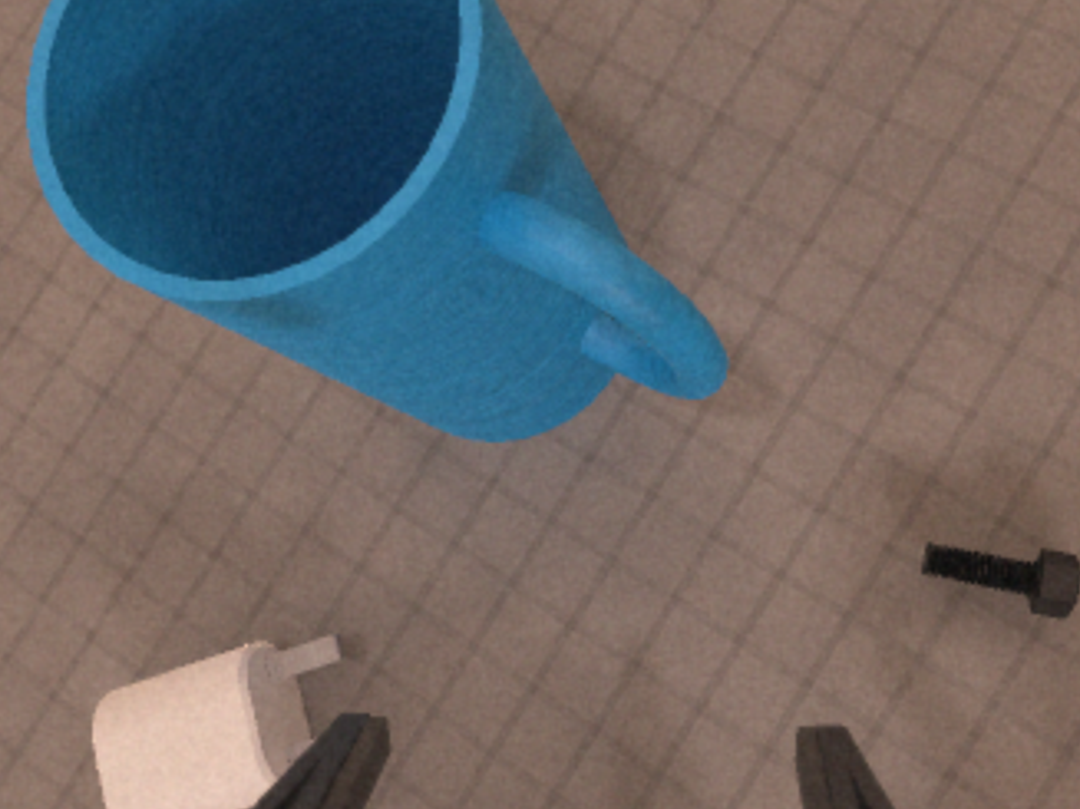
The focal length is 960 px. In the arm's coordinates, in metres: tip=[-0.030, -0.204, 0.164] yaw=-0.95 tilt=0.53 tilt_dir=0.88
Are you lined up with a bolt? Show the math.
Bolt: at (1012, 576)
Going straight down, the gripper lands at: (710, 675)
Error right in the image ≈ 0.066 m
Error up in the image ≈ 0.024 m
Image right, in the arm's axes = (cos(yaw), sin(yaw)) = (cos(-0.95), sin(-0.95)) = (0.582, -0.813)
Image up, in the arm's axes = (-sin(yaw), cos(yaw)) = (0.813, 0.582)
Move = error right × image right + error up × image up = 0.066 × (0.582, -0.813) + 0.024 × (0.813, 0.582) = (0.058, -0.040) m
Goal = tip + move = (-0.030, -0.204) + (0.058, -0.040) = (0.028, -0.244) m
Distance to move = √(0.058² + (-0.040)²) = 0.070 m
Lined up (within 0.02 m)? 0.070 ≥ 0.02, so no
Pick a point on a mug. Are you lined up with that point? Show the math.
Mug: at (295, 123)
Going straight down, the gripper lands at: (710, 675)
Error right in the image ≈ -0.080 m
Error up in the image ≈ 0.113 m
Image right, in the arm's axes = (cos(yaw), sin(yaw)) = (cos(-0.95), sin(-0.95)) = (0.582, -0.813)
Image up, in the arm's axes = (-sin(yaw), cos(yaw)) = (0.813, 0.582)
Move = error right × image right + error up × image up = -0.080 × (0.582, -0.813) + 0.113 × (0.813, 0.582) = (0.045, 0.131) m
Goal = tip + move = (-0.030, -0.204) + (0.045, 0.131) = (0.015, -0.073) m
Distance to move = √(0.045² + 0.131²) = 0.139 m
Lined up (within 0.02 m)? 0.139 ≥ 0.02, so no
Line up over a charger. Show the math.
Charger: at (203, 734)
Going straight down, the gripper lands at: (710, 675)
Error right in the image ≈ -0.114 m
Error up in the image ≈ -0.015 m
Image right, in the arm's axes = (cos(yaw), sin(yaw)) = (cos(-0.95), sin(-0.95)) = (0.582, -0.813)
Image up, in the arm's axes = (-sin(yaw), cos(yaw)) = (0.813, 0.582)
Move = error right × image right + error up × image up = -0.114 × (0.582, -0.813) + (-0.015) × (0.813, 0.582) = (-0.079, 0.084) m
Goal = tip + move = (-0.030, -0.204) + (-0.079, 0.084) = (-0.109, -0.120) m
Distance to move = √((-0.079)² + 0.084²) = 0.115 m
Already lined up (within 0.02 m)? 0.115 ≥ 0.02, so no
